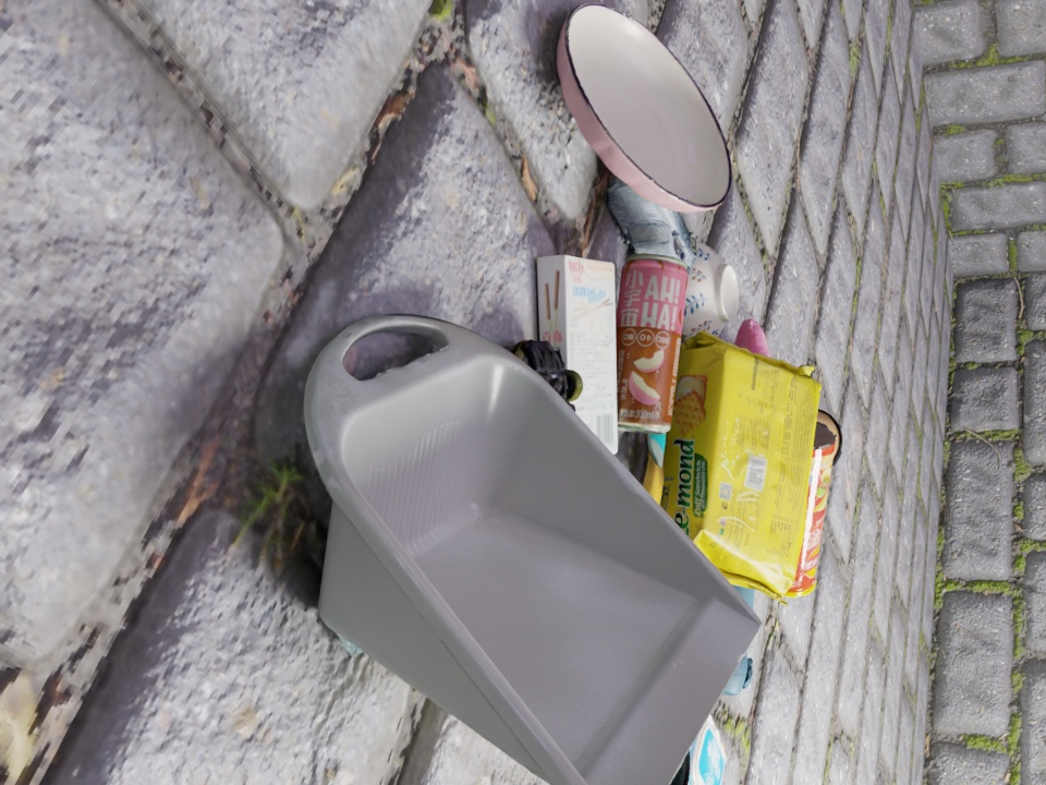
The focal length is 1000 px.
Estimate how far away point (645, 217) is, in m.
0.87
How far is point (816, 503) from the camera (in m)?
1.18
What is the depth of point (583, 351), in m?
0.77
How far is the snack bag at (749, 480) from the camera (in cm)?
95.7
